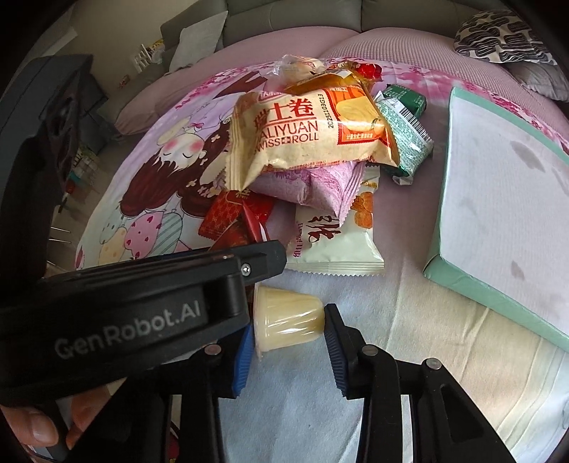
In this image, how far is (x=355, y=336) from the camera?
8.7cm

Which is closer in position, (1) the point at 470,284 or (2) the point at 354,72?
(1) the point at 470,284

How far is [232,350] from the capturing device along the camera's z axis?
0.077m

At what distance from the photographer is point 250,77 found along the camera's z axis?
294 millimetres

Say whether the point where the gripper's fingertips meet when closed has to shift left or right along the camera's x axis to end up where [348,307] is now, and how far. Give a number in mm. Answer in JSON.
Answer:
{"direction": "right", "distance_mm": 33}

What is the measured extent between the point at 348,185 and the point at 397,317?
3.22 inches

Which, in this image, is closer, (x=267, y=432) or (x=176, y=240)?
(x=267, y=432)

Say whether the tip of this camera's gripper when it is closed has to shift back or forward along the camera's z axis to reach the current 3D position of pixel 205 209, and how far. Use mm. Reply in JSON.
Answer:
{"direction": "forward", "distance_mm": 57}

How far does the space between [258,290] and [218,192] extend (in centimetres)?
12.4

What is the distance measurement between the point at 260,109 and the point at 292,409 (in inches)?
6.31

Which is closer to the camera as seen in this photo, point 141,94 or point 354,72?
point 354,72

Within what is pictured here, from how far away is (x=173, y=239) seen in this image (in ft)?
0.604

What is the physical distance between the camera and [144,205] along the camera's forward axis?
220 millimetres

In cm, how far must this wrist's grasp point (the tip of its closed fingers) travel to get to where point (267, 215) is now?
7.4

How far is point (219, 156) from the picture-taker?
221mm

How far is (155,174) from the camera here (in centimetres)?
24.2

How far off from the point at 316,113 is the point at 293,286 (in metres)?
0.100

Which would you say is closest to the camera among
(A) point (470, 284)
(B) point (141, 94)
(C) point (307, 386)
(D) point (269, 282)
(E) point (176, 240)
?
(A) point (470, 284)

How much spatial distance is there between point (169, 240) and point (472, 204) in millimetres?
257

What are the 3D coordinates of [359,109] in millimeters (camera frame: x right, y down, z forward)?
(37, -74, 93)

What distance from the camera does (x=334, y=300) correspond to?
0.125 m

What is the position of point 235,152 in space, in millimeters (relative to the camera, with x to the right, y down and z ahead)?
(-27, -50, 102)

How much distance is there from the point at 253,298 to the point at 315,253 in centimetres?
4.6

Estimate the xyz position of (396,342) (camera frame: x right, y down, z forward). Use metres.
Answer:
(0.060, 0.050, 0.104)

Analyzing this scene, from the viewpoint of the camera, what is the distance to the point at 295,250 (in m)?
0.133

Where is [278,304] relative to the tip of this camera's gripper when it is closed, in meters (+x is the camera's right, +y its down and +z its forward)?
(-0.006, -0.012, -0.028)

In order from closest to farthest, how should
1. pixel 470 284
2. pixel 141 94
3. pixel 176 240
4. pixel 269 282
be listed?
pixel 470 284, pixel 269 282, pixel 176 240, pixel 141 94
